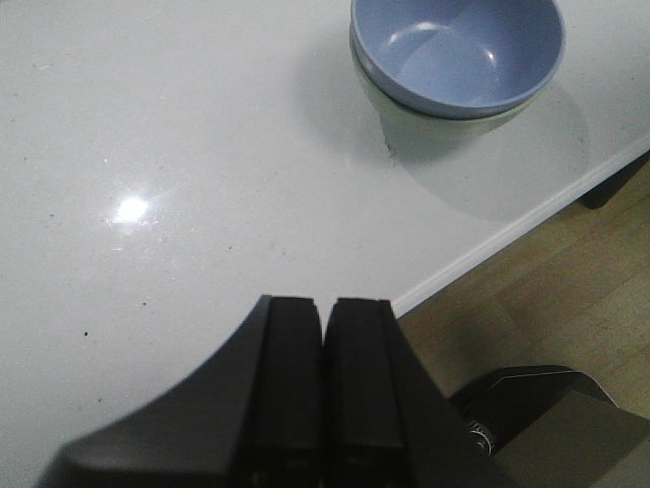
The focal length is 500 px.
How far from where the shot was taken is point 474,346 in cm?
100.2

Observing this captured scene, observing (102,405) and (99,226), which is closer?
(102,405)

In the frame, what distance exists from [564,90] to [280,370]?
0.36 metres

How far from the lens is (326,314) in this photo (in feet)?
1.01

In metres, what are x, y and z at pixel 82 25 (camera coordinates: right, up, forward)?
(-0.197, 0.158, 0.407)

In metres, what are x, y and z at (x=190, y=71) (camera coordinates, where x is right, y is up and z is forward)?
(-0.104, 0.115, 0.386)

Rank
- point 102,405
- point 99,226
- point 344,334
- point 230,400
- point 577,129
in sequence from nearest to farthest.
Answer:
point 230,400 → point 344,334 → point 102,405 → point 99,226 → point 577,129

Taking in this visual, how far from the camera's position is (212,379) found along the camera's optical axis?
80mm

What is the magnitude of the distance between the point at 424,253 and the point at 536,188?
0.09 metres

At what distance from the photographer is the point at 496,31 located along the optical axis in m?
0.36

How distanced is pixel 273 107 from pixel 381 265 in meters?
0.14

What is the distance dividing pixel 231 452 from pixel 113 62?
393 mm

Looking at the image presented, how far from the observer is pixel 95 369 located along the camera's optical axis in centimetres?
29.8

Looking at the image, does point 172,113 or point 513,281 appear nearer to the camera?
point 172,113

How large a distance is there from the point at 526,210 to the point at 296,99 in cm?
18.2

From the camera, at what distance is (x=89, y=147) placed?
36.0 centimetres

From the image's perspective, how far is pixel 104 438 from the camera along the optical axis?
65mm

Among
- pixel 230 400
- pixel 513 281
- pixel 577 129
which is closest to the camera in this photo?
pixel 230 400

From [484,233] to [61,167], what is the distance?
296mm

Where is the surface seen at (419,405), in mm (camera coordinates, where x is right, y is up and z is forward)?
(15, -29, 79)

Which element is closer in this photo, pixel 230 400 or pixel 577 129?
pixel 230 400

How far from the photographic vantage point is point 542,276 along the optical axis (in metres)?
1.06

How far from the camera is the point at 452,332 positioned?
101.4 cm
